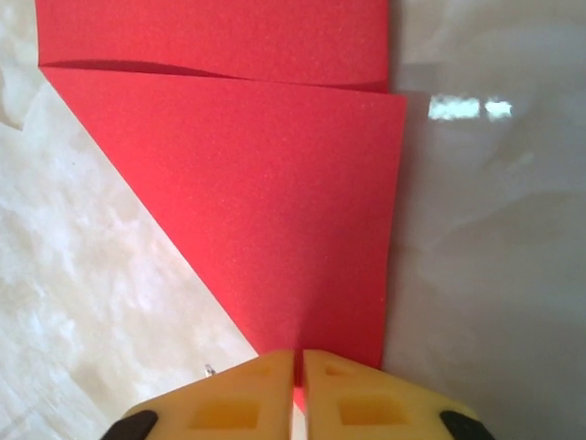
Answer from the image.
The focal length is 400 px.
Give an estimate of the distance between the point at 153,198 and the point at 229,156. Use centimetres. 3.0 centimetres
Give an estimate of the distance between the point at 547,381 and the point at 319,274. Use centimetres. 4.2 centimetres
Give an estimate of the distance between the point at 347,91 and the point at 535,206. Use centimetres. 3.4 centimetres
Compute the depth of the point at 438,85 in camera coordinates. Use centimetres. 6.1 centimetres
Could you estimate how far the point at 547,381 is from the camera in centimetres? 6.5 centimetres
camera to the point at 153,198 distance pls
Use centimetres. 10.1 centimetres
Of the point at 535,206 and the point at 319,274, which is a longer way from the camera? the point at 319,274
